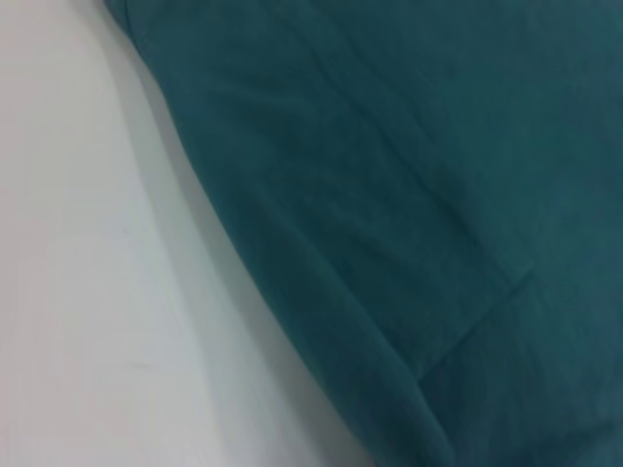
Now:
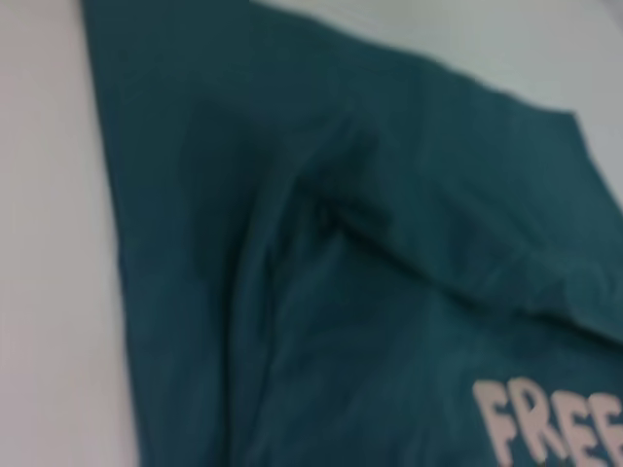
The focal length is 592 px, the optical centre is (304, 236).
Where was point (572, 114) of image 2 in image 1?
out of view
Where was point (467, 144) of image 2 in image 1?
out of view
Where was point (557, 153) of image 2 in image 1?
out of view
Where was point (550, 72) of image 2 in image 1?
out of view
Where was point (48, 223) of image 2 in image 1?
out of view
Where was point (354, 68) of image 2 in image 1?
out of view
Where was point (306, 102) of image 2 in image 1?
out of view
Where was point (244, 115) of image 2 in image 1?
out of view
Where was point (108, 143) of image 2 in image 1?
out of view
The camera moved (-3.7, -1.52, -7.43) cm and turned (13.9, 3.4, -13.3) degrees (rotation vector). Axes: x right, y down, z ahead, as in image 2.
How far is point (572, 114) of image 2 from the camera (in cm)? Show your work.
Match in image 1: out of view, so can't triangulate
Depth ≈ 67.0 cm
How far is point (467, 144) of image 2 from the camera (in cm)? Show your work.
Match in image 1: out of view, so can't triangulate
Depth ≈ 49.8 cm
